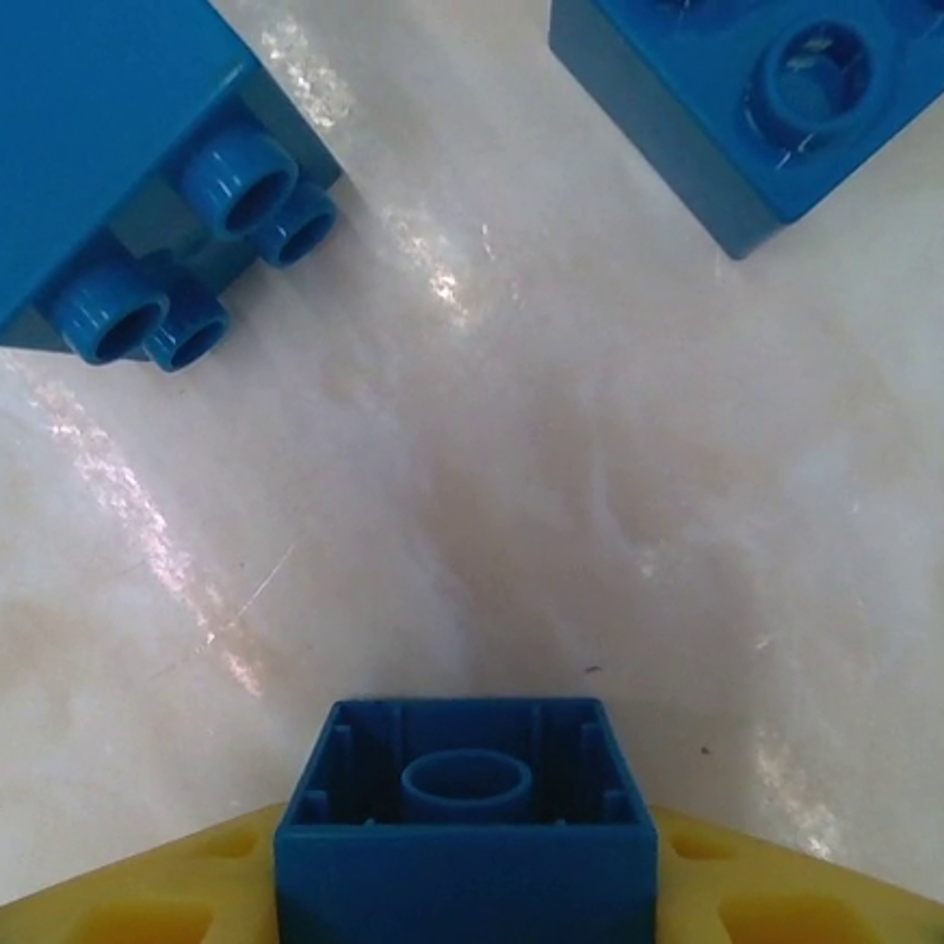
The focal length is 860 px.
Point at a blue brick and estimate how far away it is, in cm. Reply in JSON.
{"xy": [468, 845], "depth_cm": 7.0}
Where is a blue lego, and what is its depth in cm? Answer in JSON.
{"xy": [758, 102], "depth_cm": 7.0}
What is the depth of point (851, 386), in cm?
9.3
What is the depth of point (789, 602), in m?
0.10
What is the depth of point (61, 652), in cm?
10.5
